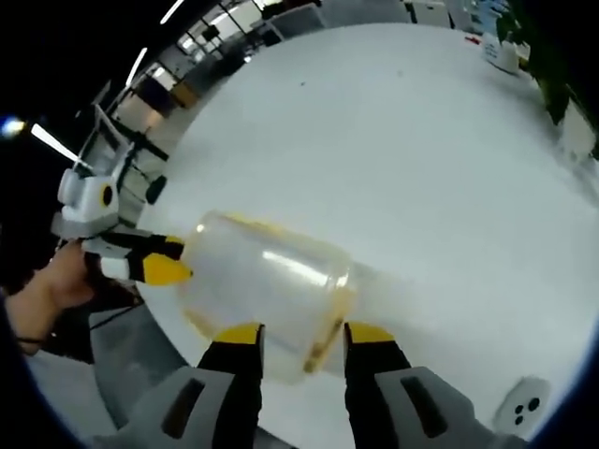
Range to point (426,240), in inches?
About 6.5 inches.
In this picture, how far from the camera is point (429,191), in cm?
I'd say 17.9 centimeters.
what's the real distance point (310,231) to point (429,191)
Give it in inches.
Best guess: 5.6 inches.
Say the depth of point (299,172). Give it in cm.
Close to 26.0 centimeters.
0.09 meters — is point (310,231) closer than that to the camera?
No.
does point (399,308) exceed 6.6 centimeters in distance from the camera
Yes.
